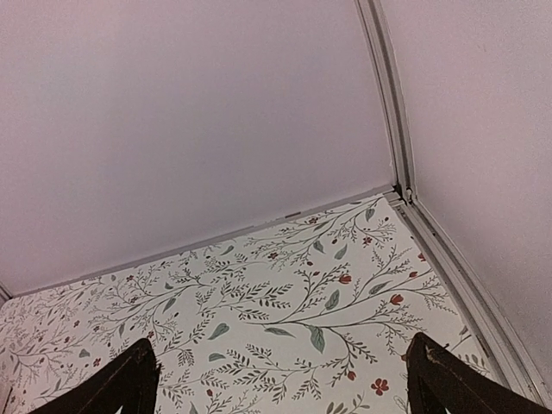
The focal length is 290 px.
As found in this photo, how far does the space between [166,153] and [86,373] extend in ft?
1.264

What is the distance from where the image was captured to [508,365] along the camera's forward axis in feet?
0.622

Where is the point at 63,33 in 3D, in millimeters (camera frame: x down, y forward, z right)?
(-295, 351, -367)

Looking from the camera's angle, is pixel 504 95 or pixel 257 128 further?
pixel 257 128

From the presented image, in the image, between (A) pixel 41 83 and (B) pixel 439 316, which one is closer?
(B) pixel 439 316

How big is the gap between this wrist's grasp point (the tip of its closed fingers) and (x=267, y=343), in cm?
24.4

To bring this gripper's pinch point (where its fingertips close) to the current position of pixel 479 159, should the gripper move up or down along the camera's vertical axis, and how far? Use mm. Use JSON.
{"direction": "up", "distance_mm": 102}

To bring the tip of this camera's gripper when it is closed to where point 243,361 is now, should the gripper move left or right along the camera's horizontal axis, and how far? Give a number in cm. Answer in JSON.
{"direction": "left", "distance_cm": 4.0}

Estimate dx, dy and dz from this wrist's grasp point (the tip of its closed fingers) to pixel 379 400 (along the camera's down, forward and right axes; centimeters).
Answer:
(12.4, 12.2, 9.1)

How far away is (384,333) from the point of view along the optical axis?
27.4 cm

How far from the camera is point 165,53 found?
15.46 inches

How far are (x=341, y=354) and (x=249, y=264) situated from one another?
0.703ft

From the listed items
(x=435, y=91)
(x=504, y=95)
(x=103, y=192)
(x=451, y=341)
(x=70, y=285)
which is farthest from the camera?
(x=70, y=285)

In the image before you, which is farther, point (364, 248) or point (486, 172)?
point (364, 248)

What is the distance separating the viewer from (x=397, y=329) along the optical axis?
272 mm

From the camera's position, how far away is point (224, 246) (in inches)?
20.01

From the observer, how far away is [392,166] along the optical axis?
503 mm

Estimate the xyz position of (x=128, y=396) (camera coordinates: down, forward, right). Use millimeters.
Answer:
(61, 72, -48)

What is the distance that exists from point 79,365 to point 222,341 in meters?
0.264

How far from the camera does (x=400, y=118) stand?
1.448 feet

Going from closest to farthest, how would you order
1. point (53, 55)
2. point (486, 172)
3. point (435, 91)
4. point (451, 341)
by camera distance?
point (451, 341), point (486, 172), point (435, 91), point (53, 55)

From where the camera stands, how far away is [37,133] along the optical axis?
434 mm

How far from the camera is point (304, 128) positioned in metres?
0.466

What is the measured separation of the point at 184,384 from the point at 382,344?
22.9 centimetres

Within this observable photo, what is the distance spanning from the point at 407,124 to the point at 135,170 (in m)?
0.477

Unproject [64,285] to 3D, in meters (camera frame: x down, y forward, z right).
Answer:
(0.198, 0.584, -0.532)

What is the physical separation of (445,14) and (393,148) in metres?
0.280
